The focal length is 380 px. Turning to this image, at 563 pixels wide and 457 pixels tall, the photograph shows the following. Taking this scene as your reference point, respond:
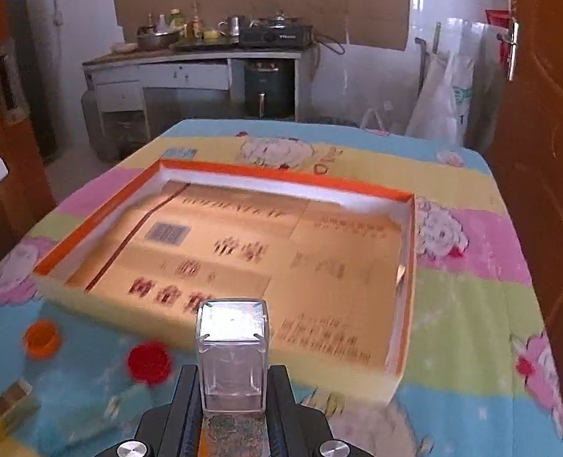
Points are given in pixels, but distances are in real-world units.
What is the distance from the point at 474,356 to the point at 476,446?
0.074m

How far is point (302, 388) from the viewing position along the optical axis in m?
0.231

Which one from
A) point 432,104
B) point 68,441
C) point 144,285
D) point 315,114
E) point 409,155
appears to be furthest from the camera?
point 315,114

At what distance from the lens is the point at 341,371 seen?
0.698 ft

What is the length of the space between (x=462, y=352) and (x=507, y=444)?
81 mm

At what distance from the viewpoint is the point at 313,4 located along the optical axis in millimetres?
1892

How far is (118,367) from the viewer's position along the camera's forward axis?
237 millimetres

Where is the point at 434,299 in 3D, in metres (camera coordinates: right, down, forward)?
(0.130, 0.056, 0.301)

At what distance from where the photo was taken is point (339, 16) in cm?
190.1

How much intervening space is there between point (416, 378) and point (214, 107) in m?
1.950

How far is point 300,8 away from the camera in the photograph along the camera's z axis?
75.57 inches

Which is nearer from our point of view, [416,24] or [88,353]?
[88,353]

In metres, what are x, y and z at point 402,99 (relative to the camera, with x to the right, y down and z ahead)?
(0.690, -0.741, 2.022)

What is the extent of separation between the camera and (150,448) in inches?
2.66

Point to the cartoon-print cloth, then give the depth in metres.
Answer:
[461,449], 0.190 metres

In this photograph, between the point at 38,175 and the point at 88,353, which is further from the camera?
the point at 38,175

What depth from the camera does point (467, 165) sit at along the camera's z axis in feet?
1.768

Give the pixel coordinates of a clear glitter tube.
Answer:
(232, 386)

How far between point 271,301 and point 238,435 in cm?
19.3
